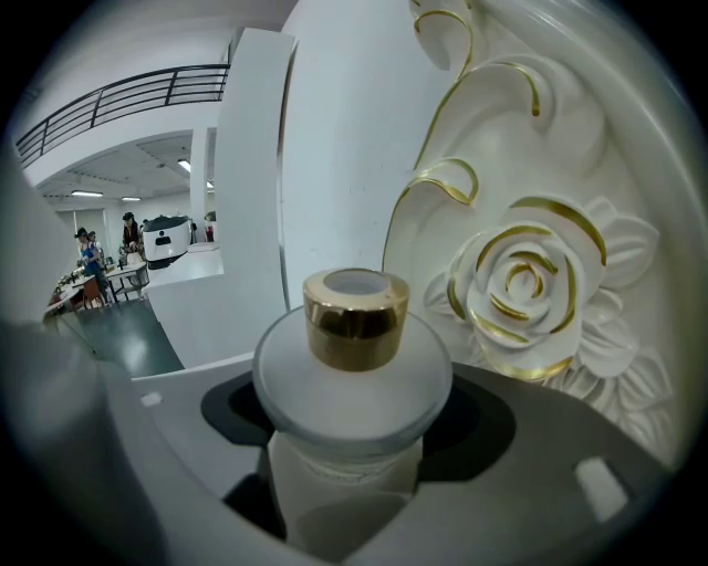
Camera distance of the surface at <257, 300>?
Answer: 72.8 cm
At what distance from the camera does the surface at <276, 163> appear?
Answer: 58.4 cm
How far do you reckon the surface at <236, 186> is from the surface at <257, 300>?
Answer: 50.8 cm
Calculate the distance from the surface at <276, 163> to the surface at <208, 357>.
Answer: 98.4 cm
Which has more distance from the camera: the surface at <233, 312> or the surface at <224, 215>?
Answer: the surface at <233, 312>
Please tell me the depth of the surface at <236, 186> as seen from the camera.
Answer: 52.8 cm
Quick check: how far is the surface at <240, 157> from the surface at <233, 312>?
Answer: 67.0 cm
I need to know if the surface at <240, 157> is closer than 30 cm to the camera.
Answer: no
